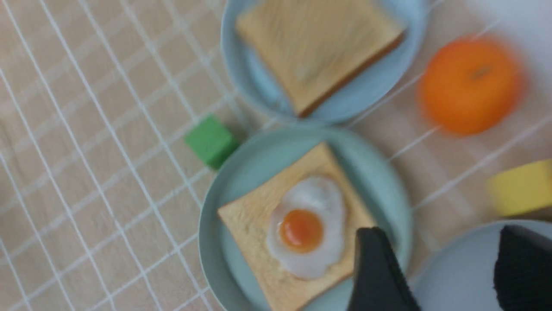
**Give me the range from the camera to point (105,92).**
The depth is 419 millimetres.

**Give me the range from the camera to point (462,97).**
The depth is 302 millimetres.

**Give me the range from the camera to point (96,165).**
The depth is 408 millimetres.

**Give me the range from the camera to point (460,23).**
The depth is 361 millimetres.

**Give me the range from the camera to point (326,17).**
The depth is 347 millimetres.

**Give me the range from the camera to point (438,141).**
The depth is 352 millimetres.

